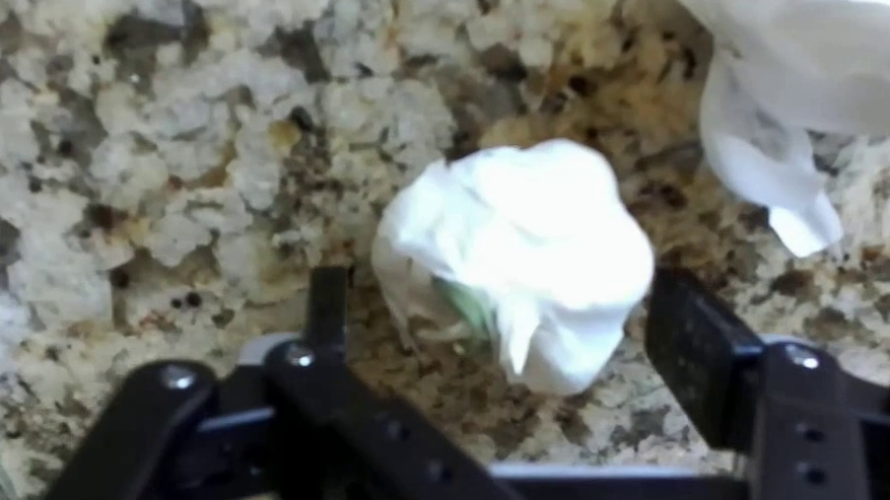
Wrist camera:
[INFO] required jaw opening for the white garlic bulb seen at x=526, y=255 (inches): 2.0
[INFO] the white garlic bulb seen at x=526, y=255 camera range (inches): 5.0
